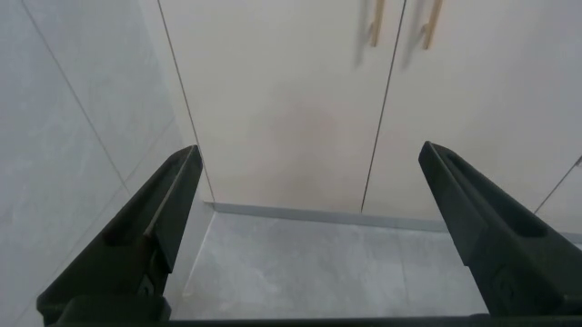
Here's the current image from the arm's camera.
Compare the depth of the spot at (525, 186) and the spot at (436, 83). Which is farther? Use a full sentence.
Depth comparison of the spot at (525, 186) and the spot at (436, 83): the farther is the spot at (525, 186).
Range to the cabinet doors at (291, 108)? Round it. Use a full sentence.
The camera sees the cabinet doors at (291, 108) at a depth of 60 centimeters.
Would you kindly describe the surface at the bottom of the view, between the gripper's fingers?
It is a plain, smooth grey surface with faint mottling.
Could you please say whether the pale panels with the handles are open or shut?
The pale panels with the handles are shut.
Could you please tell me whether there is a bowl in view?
No, there is no bowl in view.
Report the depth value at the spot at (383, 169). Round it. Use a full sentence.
From the lens, the spot at (383, 169) is about 68 centimeters away.
